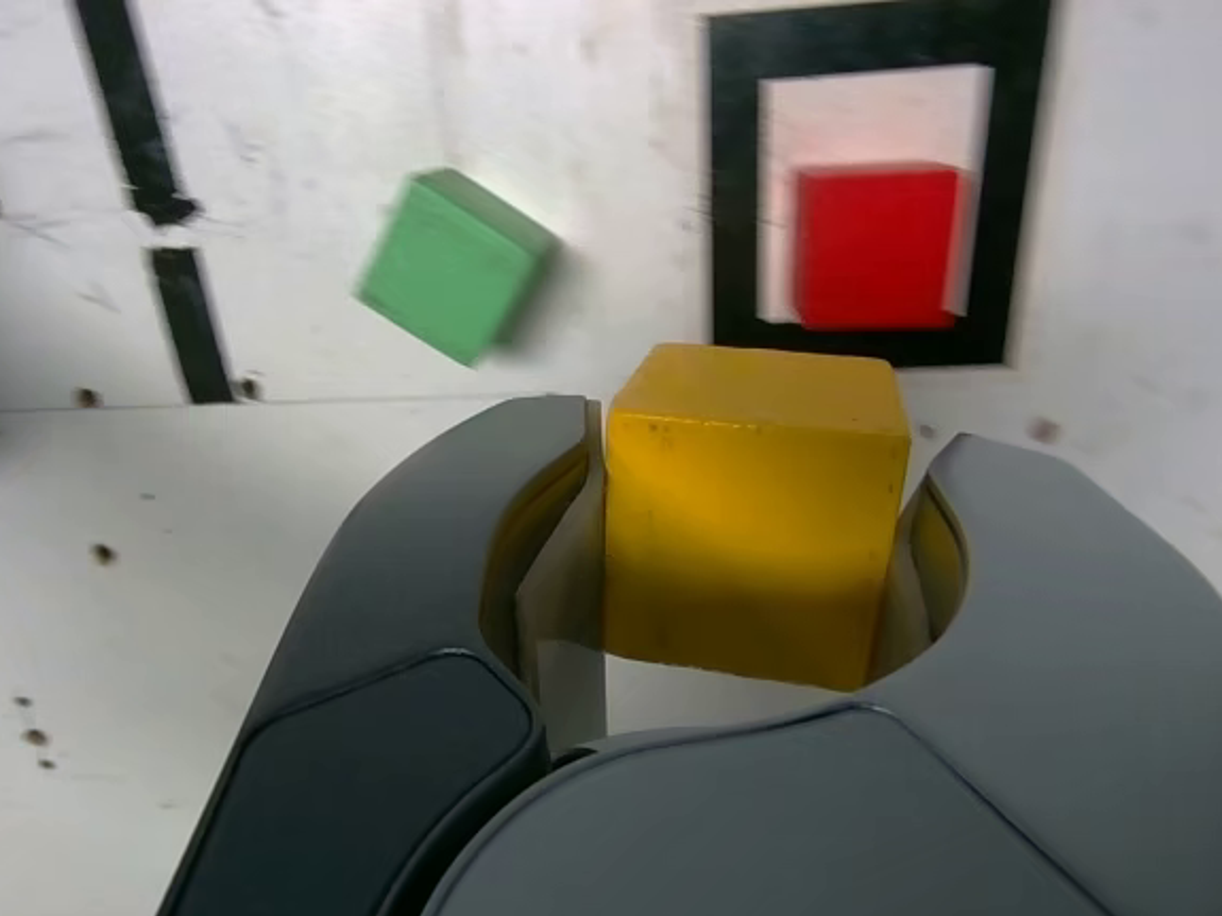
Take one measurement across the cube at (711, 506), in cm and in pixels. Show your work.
True span ≈ 3.5 cm
Endpoints: (606, 493), (895, 529)
Apparent span = √((895 - 606)² + (529 - 493)²) = 291 px
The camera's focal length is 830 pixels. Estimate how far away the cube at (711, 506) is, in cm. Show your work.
Distance = focal length × true span / apparent span = 830 × 3.5 / 291 = 10.0 cm
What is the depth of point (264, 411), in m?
0.30
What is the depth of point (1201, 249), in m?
0.24
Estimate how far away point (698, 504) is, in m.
0.10
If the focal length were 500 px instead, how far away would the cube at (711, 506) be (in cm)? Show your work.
Distance = focal length × true span / apparent span = 500 × 3.5 / 291 = 6.0 cm
